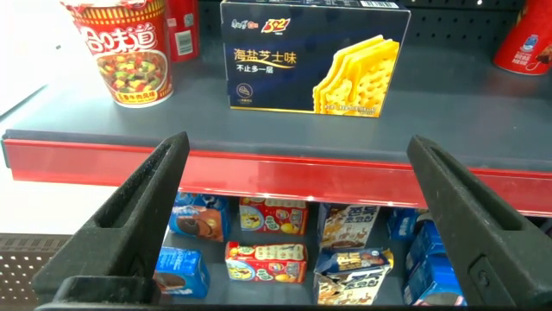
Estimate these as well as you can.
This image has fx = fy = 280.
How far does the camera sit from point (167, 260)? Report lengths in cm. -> About 48.4 cm
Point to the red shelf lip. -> (293, 176)
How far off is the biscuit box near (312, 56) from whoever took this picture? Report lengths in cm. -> About 24.6 cm
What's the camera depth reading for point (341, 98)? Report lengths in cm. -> About 26.6 cm
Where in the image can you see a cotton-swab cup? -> No cotton-swab cup in this image
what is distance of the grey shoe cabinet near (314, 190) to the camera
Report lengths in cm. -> No grey shoe cabinet visible
